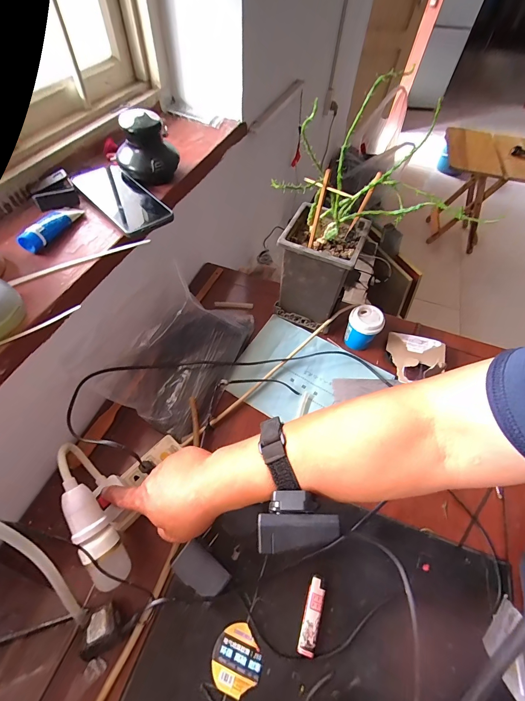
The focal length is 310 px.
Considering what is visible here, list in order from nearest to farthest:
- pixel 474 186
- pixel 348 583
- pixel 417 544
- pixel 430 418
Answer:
1. pixel 430 418
2. pixel 348 583
3. pixel 417 544
4. pixel 474 186

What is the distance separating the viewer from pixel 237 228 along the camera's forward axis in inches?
54.62

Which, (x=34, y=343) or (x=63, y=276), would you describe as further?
(x=63, y=276)

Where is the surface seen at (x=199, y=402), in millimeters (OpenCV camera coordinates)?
(-102, 83, 495)

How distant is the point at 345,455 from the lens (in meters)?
0.258

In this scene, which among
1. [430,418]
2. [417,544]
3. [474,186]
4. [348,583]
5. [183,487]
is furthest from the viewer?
[474,186]

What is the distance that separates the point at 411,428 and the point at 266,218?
1233mm

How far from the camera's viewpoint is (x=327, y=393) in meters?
0.529

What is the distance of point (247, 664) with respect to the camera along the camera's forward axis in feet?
1.133

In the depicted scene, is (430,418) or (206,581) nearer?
(430,418)

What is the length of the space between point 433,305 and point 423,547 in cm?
205.6

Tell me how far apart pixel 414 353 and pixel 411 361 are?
2.5cm

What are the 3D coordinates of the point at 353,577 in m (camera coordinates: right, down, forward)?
(0.117, 0.291, 0.393)

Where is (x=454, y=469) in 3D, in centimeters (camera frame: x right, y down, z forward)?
(14.6, 9.0, 23.2)

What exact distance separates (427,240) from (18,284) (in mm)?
1949

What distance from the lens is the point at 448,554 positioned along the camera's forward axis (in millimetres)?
420

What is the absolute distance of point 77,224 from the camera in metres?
0.434

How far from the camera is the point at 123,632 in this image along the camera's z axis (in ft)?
1.112

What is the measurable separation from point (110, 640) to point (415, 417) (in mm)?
392

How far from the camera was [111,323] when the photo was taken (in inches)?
18.99

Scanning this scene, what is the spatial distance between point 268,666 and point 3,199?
0.676m

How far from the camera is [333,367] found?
21.68 inches

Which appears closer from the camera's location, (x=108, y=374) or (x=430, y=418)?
(x=430, y=418)
